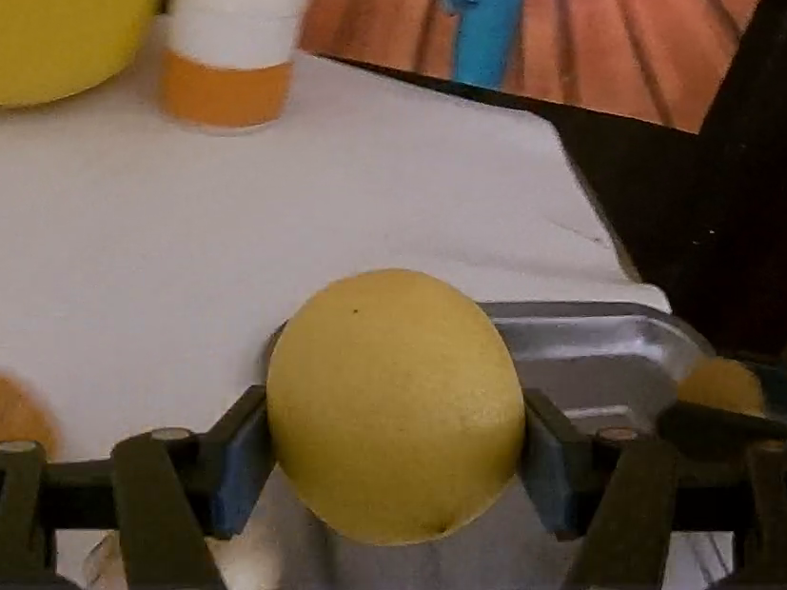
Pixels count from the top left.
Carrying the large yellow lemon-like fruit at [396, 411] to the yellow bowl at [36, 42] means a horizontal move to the left in the frame.
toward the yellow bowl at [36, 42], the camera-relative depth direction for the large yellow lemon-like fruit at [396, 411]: farther
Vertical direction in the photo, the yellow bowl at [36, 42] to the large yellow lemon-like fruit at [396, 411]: down.
